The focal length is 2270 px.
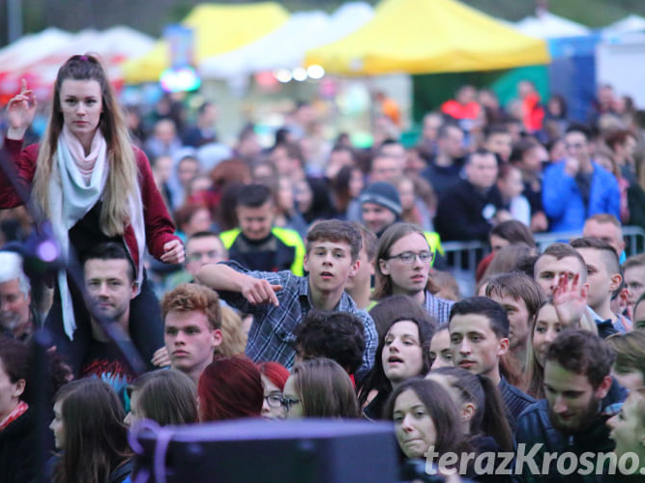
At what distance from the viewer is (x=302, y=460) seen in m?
5.16

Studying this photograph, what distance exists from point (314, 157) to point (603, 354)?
29.7 metres

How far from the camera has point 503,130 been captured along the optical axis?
25796 millimetres

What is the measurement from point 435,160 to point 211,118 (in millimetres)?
9907

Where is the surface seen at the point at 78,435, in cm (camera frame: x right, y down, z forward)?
(-95, 76, 884)

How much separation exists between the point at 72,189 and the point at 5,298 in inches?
169

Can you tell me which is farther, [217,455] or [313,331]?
[313,331]

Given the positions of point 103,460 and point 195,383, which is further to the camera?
point 195,383

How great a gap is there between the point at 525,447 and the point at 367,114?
151 feet

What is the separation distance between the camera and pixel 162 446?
5.61 meters

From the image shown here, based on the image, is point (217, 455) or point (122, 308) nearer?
point (217, 455)

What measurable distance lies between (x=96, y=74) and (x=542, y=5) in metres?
39.6

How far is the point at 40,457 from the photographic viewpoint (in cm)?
625

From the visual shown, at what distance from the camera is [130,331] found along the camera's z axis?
1073 cm

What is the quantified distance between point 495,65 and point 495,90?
752 cm

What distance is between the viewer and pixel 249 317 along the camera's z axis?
47.5 ft

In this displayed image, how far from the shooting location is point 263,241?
16328 mm

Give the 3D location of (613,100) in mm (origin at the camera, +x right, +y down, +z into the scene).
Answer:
(4333, -2094, 33718)

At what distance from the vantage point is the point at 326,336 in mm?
10078

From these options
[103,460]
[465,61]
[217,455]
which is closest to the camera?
[217,455]

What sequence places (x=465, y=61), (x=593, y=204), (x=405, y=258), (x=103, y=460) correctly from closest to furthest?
1. (x=103, y=460)
2. (x=405, y=258)
3. (x=593, y=204)
4. (x=465, y=61)

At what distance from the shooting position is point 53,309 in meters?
10.4

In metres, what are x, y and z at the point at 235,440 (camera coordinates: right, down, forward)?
(-0.20, 0.47, 5.33)
